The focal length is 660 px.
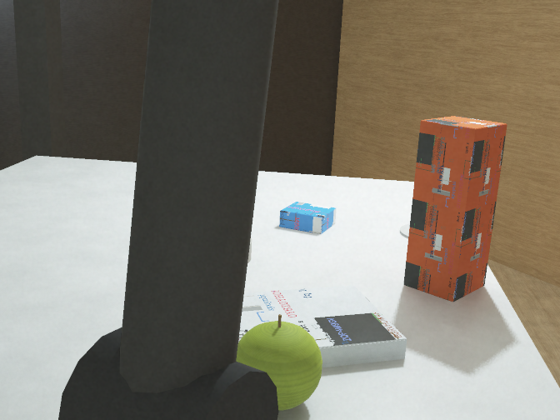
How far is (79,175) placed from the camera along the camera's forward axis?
1.251 metres

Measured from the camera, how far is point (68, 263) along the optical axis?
0.813m

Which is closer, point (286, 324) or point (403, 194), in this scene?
point (286, 324)

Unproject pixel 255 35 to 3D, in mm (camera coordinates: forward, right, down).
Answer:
(206, -8, -54)

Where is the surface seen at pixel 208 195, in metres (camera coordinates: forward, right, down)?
(0.208, -0.022, -0.005)

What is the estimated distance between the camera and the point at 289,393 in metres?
0.498

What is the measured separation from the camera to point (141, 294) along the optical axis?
0.216 m

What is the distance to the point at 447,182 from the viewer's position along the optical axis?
72.9cm

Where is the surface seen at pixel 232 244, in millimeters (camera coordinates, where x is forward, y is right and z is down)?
(217, -16, 11)

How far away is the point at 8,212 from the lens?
1007 mm

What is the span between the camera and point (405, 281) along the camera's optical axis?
0.791 meters

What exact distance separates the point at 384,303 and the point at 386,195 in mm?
502

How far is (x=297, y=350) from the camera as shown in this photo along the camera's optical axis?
1.651 feet

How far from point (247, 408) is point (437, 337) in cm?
47.2

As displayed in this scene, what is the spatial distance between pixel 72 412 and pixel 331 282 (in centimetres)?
57.7

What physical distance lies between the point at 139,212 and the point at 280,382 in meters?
0.309

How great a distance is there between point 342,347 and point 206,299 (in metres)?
0.400

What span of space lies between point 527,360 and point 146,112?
1.725 ft

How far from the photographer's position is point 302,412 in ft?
1.725
